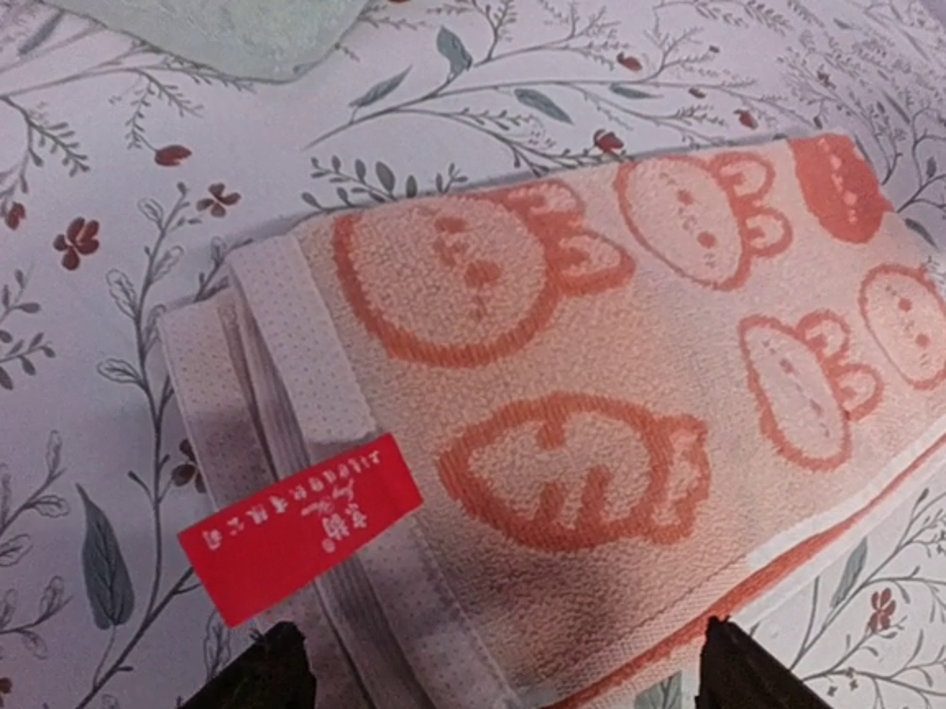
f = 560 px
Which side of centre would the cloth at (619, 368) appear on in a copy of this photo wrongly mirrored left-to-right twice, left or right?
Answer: Right
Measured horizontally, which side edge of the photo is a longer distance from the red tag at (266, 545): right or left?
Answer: Right
